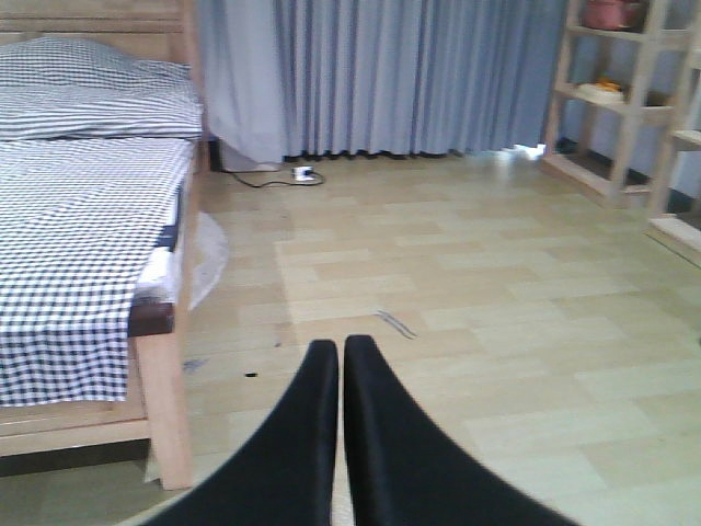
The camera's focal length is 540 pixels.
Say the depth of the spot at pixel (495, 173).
The depth is 125.6 in.
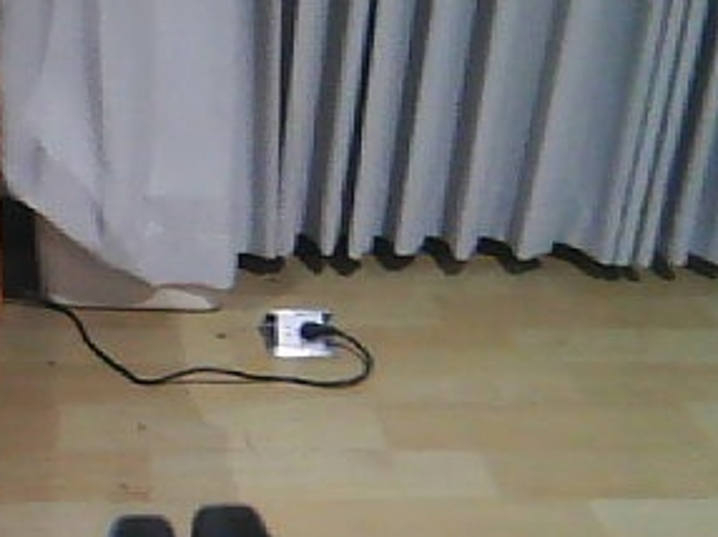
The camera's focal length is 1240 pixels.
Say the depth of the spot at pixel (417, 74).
The depth is 89.3 in.
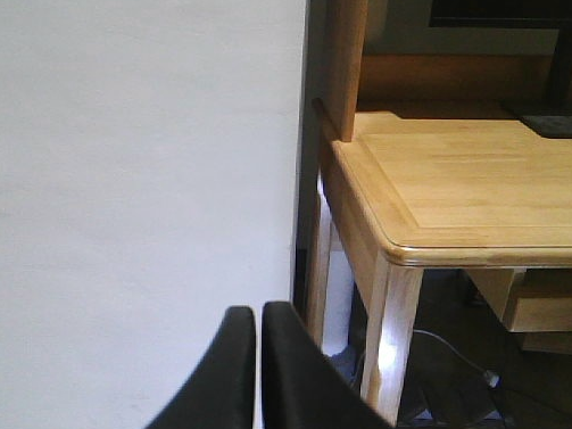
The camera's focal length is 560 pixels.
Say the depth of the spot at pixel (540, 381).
The depth is 57.4 in.
